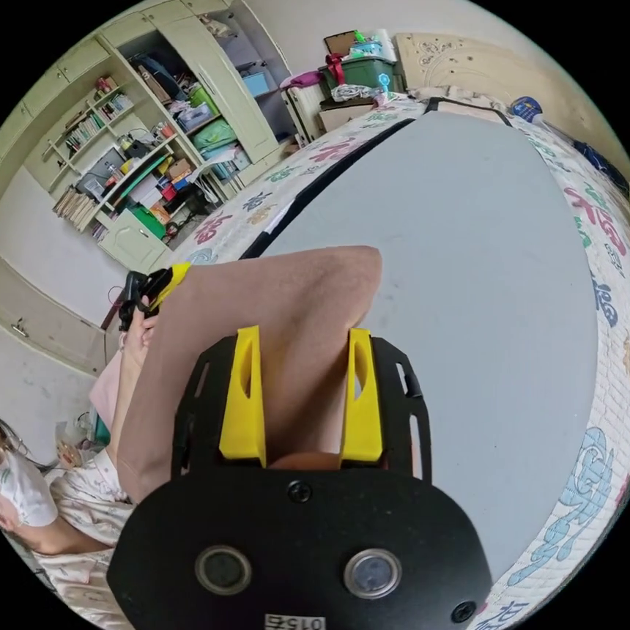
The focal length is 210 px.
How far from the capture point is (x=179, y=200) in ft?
6.137

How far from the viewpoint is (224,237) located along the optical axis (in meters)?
0.470

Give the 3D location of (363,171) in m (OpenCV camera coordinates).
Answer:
(0.114, -0.327, 0.408)

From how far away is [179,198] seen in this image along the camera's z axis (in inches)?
73.00

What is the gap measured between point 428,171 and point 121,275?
306.5 cm

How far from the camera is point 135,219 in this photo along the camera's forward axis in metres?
1.399

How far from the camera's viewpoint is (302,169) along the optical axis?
557mm

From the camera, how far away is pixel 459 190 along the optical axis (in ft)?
0.907

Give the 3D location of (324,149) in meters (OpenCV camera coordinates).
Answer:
(0.045, -0.595, 0.620)

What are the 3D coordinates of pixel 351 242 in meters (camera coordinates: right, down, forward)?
(0.053, -0.103, 0.286)

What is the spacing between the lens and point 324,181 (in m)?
0.465

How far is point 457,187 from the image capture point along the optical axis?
281mm

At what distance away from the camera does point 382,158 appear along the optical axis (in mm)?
426
